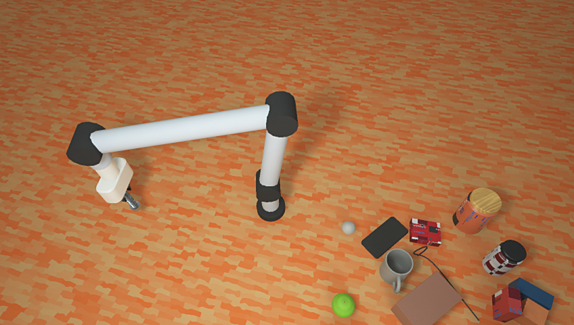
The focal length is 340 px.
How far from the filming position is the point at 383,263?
956mm

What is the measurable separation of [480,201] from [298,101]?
78.1 centimetres

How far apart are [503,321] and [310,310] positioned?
1.693ft

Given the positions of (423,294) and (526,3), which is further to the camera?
(526,3)

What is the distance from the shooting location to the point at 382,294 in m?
0.965

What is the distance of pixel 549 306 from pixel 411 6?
1.563 meters

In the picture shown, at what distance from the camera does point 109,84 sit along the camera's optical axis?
153.6cm

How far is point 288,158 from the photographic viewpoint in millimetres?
1262

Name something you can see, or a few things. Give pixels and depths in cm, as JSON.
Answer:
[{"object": "bolt", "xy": [132, 202], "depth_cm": 102.2}, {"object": "box", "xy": [425, 232], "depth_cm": 104.2}, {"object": "jar", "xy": [476, 210], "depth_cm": 97.0}]

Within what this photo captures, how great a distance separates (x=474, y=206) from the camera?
0.971m

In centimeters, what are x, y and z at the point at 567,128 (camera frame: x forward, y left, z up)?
(130.8, -108.2, 12.9)

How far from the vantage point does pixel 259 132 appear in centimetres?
134.1

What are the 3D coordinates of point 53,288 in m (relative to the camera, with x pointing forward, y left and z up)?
(1.000, 0.690, -0.372)

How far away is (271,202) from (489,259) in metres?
0.649

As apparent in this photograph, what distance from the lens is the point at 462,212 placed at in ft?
3.359

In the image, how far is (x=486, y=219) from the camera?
38.48 inches

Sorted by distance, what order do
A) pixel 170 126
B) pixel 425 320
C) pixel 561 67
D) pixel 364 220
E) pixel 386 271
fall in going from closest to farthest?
pixel 170 126 < pixel 425 320 < pixel 386 271 < pixel 364 220 < pixel 561 67

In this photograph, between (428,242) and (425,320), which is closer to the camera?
(425,320)
